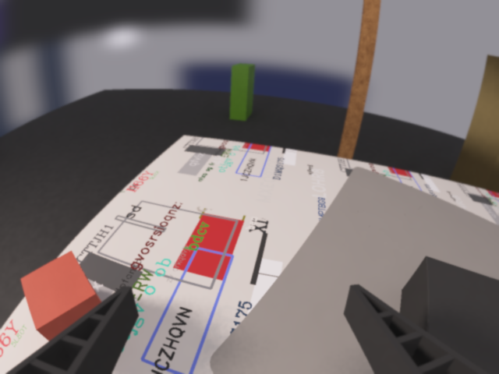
- end effector line-up move for the block at (58, 295) (centimeters; count right and down as positive): [-10.6, +1.7]
- end effector line-up move for the box at (456, 309) (centimeters; use signs: + is right and down): [+13.4, +3.2]
- end effector line-up move for the surface at (490, 287) (centimeters; positive means right and down): [+18.6, +3.2]
